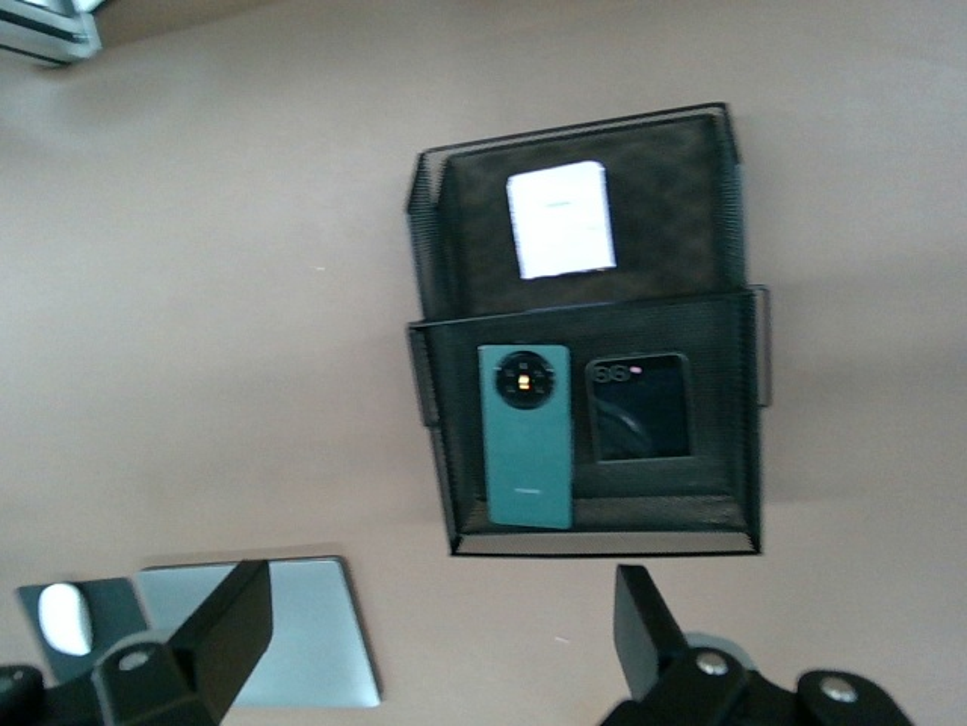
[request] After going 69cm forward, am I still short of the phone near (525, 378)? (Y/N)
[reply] N
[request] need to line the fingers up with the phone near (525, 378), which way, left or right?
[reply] right
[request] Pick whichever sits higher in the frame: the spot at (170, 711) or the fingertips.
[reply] the fingertips
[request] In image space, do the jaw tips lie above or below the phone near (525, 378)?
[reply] below
